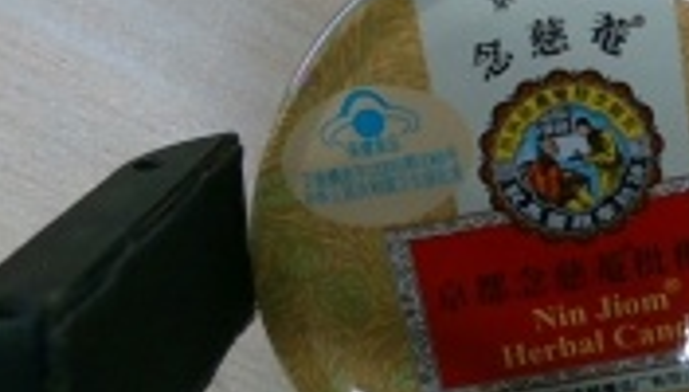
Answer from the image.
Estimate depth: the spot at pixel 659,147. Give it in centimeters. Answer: 8.1 cm
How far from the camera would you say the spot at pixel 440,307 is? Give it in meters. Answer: 0.091 m
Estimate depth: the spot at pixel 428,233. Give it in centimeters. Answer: 8.8 cm
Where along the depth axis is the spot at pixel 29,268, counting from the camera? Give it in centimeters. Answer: 7.1 cm
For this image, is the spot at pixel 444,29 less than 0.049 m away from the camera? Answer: nope
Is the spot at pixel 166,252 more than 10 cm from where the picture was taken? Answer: nope
